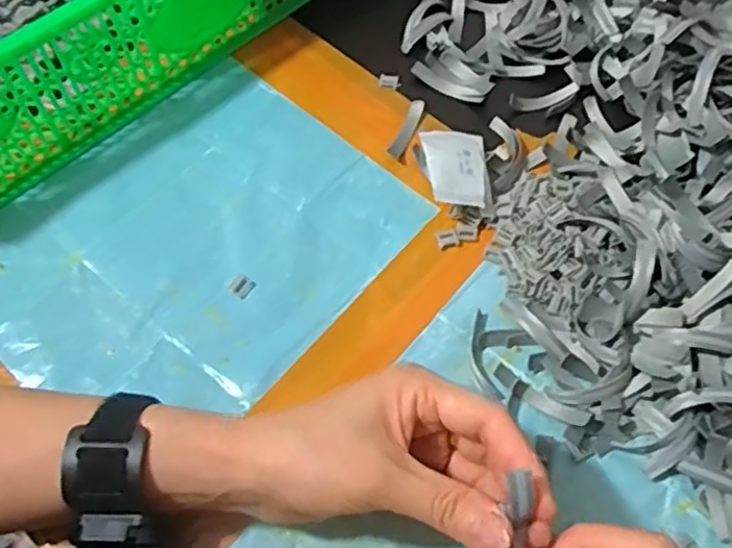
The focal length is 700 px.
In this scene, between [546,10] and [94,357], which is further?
[546,10]

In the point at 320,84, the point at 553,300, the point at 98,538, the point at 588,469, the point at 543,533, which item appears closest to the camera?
the point at 543,533

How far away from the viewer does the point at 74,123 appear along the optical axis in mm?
464

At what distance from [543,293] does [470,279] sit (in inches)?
1.71

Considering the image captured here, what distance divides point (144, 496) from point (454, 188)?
9.45 inches

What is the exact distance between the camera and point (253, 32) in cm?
52.8

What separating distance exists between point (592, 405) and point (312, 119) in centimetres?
26.1

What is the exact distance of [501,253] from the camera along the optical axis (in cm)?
42.5

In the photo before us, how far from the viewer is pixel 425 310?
1.349 ft

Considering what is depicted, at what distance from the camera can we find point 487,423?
0.951ft

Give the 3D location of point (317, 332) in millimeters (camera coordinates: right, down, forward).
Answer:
(-28, 34, 400)

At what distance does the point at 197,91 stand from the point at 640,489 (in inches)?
14.88

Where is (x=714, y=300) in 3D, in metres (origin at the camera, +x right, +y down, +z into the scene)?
(0.190, 0.014, 0.383)

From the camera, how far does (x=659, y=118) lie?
0.467 meters

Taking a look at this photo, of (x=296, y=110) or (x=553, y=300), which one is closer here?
(x=553, y=300)

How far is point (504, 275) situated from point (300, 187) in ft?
0.464

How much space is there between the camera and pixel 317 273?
0.421m

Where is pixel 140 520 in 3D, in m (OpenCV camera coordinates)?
(-0.101, 0.110, 0.314)

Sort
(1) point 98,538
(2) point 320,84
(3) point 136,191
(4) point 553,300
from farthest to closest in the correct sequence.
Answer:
(2) point 320,84 > (3) point 136,191 > (4) point 553,300 > (1) point 98,538

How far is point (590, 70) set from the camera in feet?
1.610

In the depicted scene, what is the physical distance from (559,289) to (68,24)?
0.318 meters

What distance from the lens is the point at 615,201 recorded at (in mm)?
420

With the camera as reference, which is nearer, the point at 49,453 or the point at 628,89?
the point at 49,453
